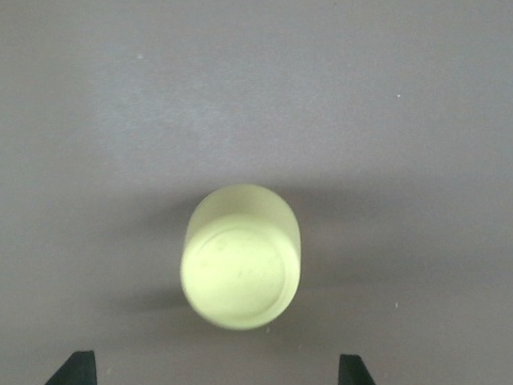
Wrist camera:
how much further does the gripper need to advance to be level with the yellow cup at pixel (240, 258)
3.1 centimeters.

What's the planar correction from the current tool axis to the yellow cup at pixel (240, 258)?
Right: 0.7 centimeters, up: 3.6 centimeters.

